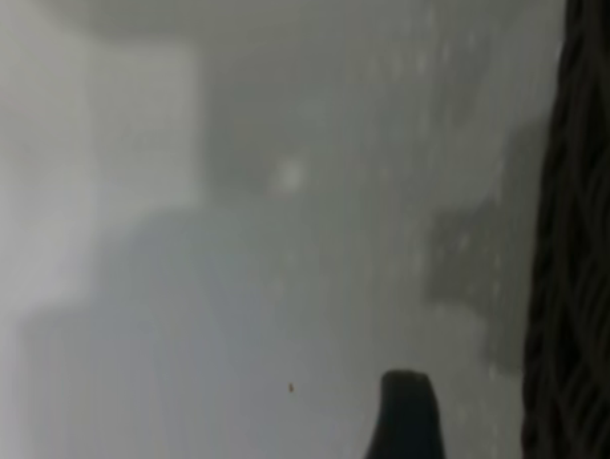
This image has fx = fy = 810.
1. The point at (x=367, y=314) closer than 40cm to the lens? Answer in JSON.
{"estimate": true}
2. Depth to the point at (x=360, y=385), please. Give it in cm. Answer in JSON.
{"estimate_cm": 19.8}
3. Report the point-to-point distance between the point at (x=457, y=140) and the point at (x=392, y=84). Give it in cm. Answer in JSON.
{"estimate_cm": 2.0}
4. please estimate depth for the point at (x=273, y=238)
Give it in cm. Answer in JSON.
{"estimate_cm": 18.9}
5. What's the straight distance from the point at (x=146, y=252) over to the point at (x=367, y=314), in cm? Answer in JSON.
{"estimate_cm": 5.4}
